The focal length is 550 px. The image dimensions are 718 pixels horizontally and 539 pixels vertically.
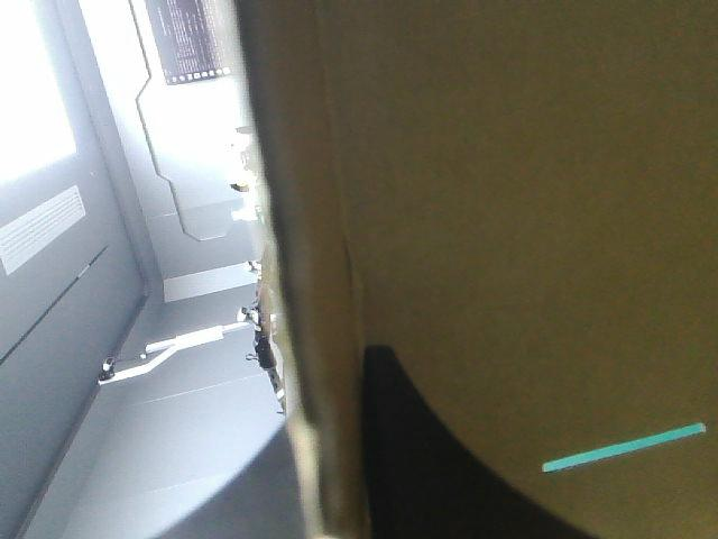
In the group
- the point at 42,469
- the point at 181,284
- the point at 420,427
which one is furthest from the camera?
the point at 181,284

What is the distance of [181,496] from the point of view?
3051 millimetres

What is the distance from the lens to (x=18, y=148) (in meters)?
3.031

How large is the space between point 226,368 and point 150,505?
1.046 metres

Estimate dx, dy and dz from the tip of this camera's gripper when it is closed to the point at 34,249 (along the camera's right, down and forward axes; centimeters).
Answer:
(-179.3, 1.3, 301.6)

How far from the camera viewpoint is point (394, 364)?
4.18 inches

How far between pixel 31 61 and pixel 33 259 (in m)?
1.123

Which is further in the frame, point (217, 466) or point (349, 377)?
point (217, 466)

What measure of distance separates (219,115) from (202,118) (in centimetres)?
12.1

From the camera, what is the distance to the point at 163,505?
3010 millimetres

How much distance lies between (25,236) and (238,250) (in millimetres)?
1687

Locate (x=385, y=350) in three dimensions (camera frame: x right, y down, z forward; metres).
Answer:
(0.006, 0.022, 0.113)

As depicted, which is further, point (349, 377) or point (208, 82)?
point (208, 82)

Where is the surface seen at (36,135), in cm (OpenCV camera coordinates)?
(-180.4, -60.6, 318.3)

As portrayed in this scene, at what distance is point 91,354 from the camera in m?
3.662

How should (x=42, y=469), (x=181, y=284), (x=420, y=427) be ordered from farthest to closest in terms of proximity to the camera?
(x=181, y=284) > (x=42, y=469) > (x=420, y=427)

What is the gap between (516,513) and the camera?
0.062 meters

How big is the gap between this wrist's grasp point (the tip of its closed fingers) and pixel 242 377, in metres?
3.873

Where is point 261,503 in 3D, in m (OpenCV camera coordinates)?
(-0.011, 0.030, 0.065)

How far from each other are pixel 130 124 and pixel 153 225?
0.782m

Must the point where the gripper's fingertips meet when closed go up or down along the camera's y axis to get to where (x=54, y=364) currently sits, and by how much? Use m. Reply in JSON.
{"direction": "down", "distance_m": 0.689}

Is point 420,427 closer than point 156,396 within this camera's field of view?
Yes

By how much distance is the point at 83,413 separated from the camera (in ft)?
11.692

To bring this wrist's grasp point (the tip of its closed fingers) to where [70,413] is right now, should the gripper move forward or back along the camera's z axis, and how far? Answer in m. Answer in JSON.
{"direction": "forward", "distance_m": 3.304}

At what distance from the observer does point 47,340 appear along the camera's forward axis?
3242 mm

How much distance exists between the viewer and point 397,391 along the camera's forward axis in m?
0.095

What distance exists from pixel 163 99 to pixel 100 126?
0.454 meters
